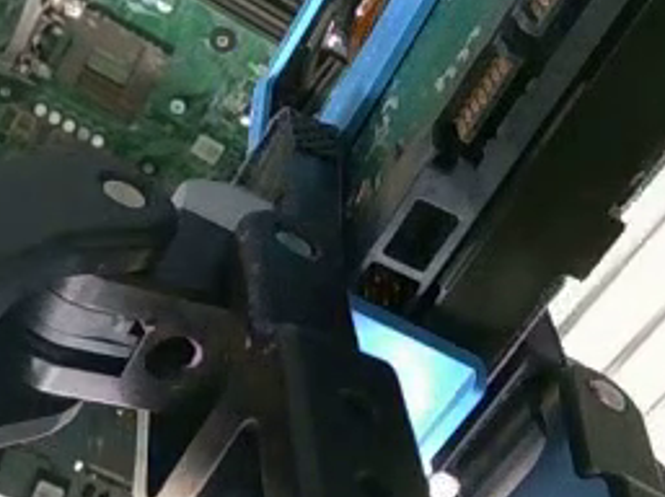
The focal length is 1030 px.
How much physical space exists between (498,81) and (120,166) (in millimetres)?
44

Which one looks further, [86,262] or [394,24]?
[394,24]

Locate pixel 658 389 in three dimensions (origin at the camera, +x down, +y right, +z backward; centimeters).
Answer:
(8.0, 18.5, -58.2)

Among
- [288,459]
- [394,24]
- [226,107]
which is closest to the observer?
[288,459]

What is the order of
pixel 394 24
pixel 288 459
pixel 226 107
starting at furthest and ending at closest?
1. pixel 226 107
2. pixel 394 24
3. pixel 288 459

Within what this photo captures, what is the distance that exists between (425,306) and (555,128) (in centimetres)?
2.6

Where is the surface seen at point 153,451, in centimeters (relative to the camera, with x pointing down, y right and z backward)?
(2.2, -1.9, -10.8)

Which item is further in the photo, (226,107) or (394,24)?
(226,107)

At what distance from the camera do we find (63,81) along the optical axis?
0.472 meters

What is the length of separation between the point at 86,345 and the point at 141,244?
0.043 feet

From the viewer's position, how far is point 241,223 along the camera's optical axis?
120 mm

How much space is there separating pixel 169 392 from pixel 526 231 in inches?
1.80

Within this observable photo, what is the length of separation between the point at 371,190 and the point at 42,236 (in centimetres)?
5.3

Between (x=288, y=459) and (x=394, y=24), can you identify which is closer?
(x=288, y=459)

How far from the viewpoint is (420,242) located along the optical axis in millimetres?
129

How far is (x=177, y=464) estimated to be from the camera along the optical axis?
10.5 centimetres

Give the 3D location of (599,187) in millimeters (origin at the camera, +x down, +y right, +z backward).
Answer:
(-7, 31, -120)

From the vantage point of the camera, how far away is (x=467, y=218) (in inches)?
4.87

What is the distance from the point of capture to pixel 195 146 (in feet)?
1.603

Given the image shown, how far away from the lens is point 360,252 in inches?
5.12

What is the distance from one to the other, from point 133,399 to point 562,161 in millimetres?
55

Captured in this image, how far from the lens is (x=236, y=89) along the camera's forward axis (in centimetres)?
47.4

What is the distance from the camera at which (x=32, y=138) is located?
48.7 centimetres
